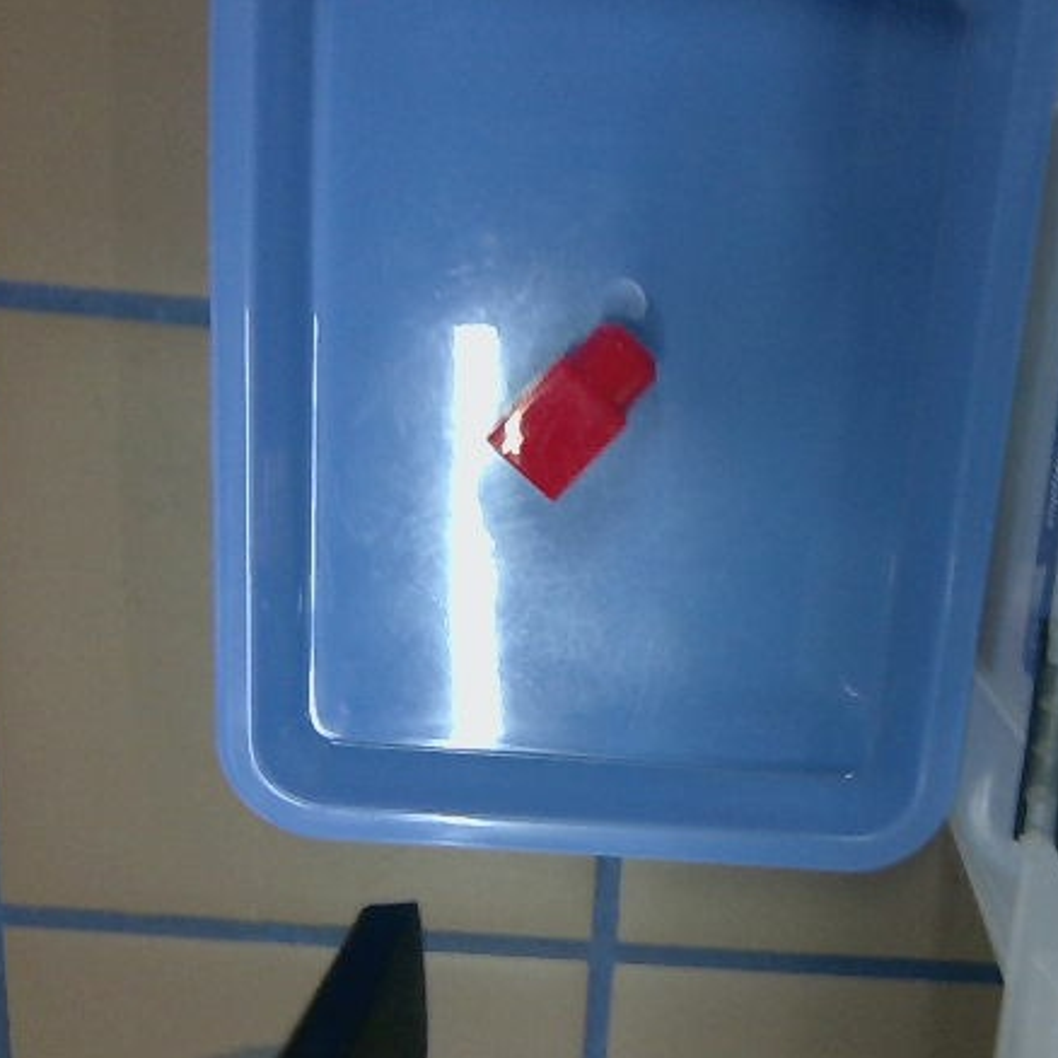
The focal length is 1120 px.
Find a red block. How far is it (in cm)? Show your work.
Location: (564, 421)
Edge pixels: (519, 469), (639, 343)
Apparent span = √((639 - 519)² + (469 - 343)²) = 174 px
Physical span ≈ 5.4 cm
Depth = focal length × physical span / apparent span = 1120 × 5.4 / 174 = 34.8 cm
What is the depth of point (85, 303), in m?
0.349
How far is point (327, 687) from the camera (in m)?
0.372
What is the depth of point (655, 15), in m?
0.332
